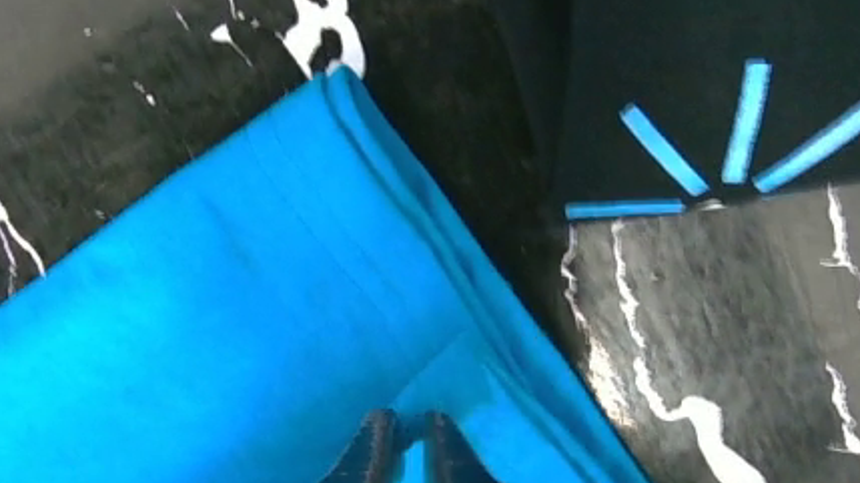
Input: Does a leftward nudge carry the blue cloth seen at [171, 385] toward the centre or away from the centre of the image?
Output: Away from the centre.
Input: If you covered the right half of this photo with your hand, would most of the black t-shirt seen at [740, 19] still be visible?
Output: No.
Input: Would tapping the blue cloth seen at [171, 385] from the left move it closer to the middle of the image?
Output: Yes.
